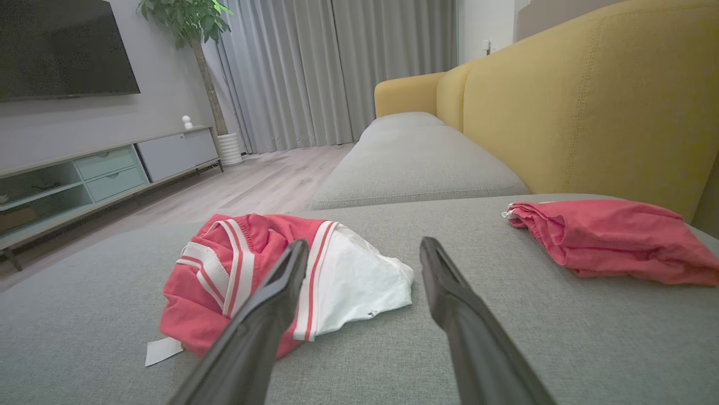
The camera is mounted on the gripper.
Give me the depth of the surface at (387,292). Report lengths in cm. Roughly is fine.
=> 26 cm
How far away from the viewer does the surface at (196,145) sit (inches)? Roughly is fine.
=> 105 in
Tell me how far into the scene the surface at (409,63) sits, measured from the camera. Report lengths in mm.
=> 3219 mm
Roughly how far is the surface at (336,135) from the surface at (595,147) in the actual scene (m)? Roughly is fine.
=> 3.44 m
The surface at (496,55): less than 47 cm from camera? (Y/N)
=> N
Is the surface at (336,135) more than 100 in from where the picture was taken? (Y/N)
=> Y
